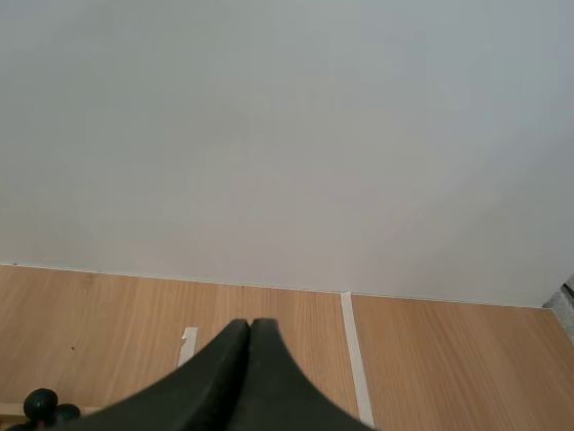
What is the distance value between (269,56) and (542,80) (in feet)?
0.675

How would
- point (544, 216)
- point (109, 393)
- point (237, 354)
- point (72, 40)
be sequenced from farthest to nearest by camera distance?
point (544, 216), point (109, 393), point (72, 40), point (237, 354)

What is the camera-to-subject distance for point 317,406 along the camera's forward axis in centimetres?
6.6

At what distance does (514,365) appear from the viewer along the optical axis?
41.1 centimetres

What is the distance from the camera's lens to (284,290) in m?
0.442

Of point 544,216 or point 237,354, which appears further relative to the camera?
point 544,216

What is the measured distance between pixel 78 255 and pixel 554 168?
0.463m

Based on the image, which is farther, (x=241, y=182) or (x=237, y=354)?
(x=241, y=182)

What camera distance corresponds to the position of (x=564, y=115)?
313 mm

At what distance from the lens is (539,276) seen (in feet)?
1.464

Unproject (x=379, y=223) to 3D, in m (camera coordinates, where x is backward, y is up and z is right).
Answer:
(-0.386, -0.008, 0.090)

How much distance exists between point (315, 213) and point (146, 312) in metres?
0.194

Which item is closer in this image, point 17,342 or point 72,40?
point 72,40

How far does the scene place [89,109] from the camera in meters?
0.302

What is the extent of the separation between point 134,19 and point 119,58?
0.099 feet

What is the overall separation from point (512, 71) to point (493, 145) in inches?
2.52

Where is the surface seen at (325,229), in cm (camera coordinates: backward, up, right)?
(-38.9, -1.4, 3.8)

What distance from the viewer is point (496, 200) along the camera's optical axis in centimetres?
37.0

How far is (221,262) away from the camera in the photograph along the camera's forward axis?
1.362ft

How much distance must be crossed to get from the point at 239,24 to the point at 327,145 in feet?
0.371

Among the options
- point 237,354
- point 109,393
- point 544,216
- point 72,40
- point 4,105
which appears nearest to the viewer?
point 237,354

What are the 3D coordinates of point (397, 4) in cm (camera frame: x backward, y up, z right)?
(-26.0, 13.8, 7.2)

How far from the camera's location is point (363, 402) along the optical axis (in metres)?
0.355
